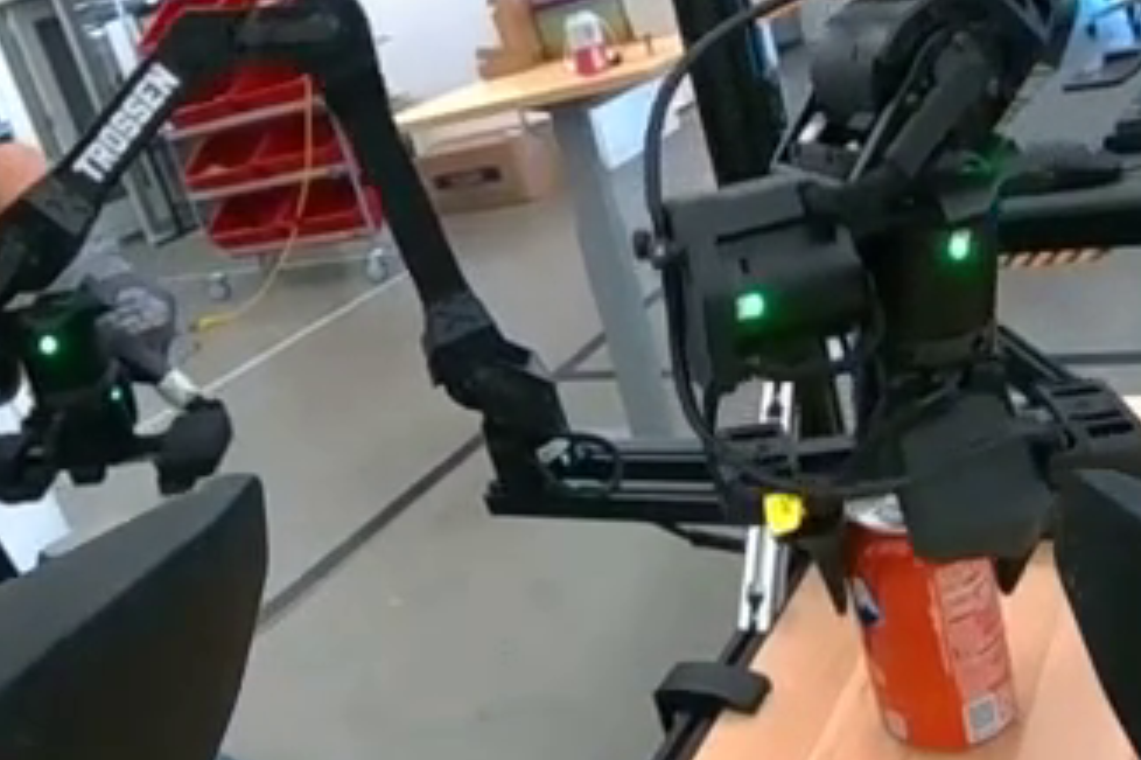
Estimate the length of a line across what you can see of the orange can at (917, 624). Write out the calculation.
Actual size ~ 6.2 cm
Edge pixels: (863, 634), (1001, 611)
Size in pixels = sqrt((1001 - 863)**2 + (634 - 611)**2) = 140 px
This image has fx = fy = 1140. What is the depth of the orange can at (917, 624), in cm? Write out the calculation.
Depth = focal length * actual size / size in pixels = 1140 * 6.2 / 140 = 50.5 cm
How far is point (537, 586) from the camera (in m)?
2.420
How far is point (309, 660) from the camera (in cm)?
238.5
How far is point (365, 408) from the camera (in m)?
3.777
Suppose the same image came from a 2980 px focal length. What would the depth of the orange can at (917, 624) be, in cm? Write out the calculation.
Depth = focal length * actual size / size in pixels = 2980 * 6.2 / 140 = 132.0 cm
